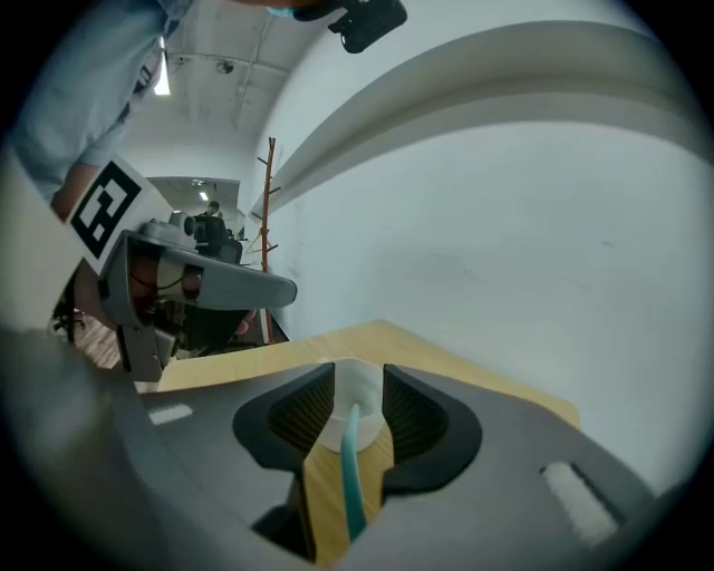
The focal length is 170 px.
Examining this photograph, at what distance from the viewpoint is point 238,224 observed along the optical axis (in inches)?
193.40

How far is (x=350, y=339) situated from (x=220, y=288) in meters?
0.371

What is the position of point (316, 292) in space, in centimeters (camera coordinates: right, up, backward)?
(-24.0, -6.3, -94.5)

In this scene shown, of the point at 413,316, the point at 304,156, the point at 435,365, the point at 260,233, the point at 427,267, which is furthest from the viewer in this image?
the point at 260,233

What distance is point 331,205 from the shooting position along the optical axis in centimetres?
75.3

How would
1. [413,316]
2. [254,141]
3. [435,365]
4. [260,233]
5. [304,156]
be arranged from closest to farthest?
[435,365] → [413,316] → [304,156] → [260,233] → [254,141]

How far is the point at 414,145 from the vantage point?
1.330 feet

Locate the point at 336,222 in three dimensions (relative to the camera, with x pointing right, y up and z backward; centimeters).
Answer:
(-9.9, 26.9, -73.5)

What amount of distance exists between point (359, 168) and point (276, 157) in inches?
34.32

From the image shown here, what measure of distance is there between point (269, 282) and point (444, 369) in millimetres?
372

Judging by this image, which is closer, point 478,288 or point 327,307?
point 478,288

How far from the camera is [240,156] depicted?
249.0cm

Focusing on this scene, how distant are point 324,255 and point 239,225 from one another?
5950 mm

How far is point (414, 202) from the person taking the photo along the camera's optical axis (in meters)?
0.437

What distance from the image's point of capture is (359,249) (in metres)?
0.630

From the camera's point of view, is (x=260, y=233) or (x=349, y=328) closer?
(x=349, y=328)

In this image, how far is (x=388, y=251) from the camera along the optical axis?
52.6cm

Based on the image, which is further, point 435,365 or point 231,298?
point 435,365

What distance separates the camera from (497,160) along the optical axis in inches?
10.15

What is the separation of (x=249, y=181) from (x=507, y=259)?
3.934m

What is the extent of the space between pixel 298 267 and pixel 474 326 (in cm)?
106.9

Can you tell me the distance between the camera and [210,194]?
13.653 ft

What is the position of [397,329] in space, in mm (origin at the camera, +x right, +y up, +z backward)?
(121, -146, -496)
